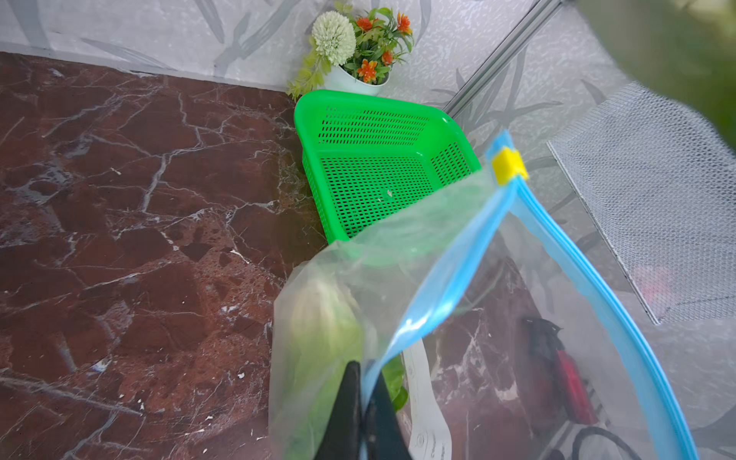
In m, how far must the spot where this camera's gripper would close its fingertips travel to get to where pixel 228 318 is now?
0.271

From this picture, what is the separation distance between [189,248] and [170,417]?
0.540ft

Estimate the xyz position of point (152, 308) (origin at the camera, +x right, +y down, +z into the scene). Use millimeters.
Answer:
(-230, 80, 277)

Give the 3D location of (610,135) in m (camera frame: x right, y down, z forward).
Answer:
(0.475, -0.171, 0.501)

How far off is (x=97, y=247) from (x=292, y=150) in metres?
0.275

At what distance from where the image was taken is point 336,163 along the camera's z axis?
47.5cm

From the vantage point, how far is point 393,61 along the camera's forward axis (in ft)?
1.512

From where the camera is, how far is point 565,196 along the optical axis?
59.1cm

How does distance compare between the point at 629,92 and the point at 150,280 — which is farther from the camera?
the point at 629,92

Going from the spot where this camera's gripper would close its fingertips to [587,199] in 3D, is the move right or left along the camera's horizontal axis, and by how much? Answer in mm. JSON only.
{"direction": "right", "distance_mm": 404}

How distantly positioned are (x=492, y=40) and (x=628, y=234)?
49.2 centimetres

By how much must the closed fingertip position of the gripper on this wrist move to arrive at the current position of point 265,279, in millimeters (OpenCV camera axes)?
(-134, 13, 248)

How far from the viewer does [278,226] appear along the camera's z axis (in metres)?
0.380

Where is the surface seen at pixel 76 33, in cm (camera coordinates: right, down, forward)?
(-38.3, -24.1, 34.0)

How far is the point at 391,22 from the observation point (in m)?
0.400

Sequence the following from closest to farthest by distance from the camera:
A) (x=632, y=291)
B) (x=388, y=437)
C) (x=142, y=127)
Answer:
(x=388, y=437)
(x=142, y=127)
(x=632, y=291)

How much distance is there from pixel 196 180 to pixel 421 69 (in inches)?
21.27

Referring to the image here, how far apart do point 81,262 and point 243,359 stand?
0.619 feet

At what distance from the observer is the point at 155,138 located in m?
0.345

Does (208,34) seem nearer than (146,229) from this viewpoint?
No

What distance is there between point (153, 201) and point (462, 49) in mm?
676

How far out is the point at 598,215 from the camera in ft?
1.543

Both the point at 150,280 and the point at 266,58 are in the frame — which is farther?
the point at 266,58

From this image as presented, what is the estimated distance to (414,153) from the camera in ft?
1.967

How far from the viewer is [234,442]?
0.266m

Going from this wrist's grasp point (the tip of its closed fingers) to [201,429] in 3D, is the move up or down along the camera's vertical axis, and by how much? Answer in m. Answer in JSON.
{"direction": "down", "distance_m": 0.138}

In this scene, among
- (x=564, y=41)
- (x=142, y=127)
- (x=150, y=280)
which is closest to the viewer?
(x=150, y=280)
